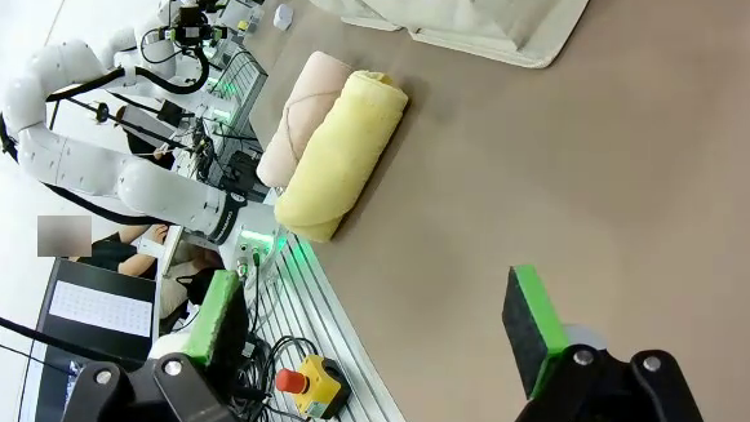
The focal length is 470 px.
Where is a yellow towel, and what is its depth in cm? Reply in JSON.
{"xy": [346, 145], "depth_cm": 54.1}
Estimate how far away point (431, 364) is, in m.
0.376
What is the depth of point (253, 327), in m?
1.000
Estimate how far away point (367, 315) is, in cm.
47.2
